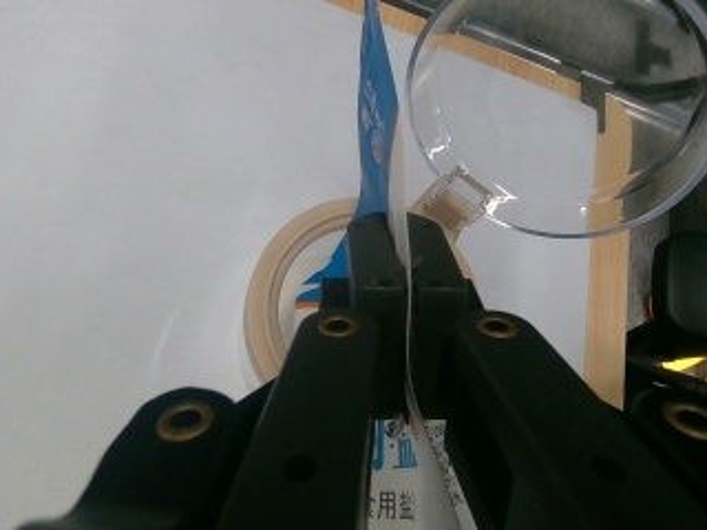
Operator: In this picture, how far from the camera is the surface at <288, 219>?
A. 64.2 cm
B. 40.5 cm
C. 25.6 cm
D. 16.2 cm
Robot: C. 25.6 cm
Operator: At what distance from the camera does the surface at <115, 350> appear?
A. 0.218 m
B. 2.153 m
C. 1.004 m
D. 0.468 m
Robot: A. 0.218 m
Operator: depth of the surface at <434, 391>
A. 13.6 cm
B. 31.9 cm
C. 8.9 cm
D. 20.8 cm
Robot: C. 8.9 cm
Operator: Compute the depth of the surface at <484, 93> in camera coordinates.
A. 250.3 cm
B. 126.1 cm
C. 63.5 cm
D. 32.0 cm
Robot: D. 32.0 cm
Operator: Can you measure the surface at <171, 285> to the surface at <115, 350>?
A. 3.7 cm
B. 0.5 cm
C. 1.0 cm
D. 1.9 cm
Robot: A. 3.7 cm
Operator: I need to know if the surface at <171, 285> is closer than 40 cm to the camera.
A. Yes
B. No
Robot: A. Yes
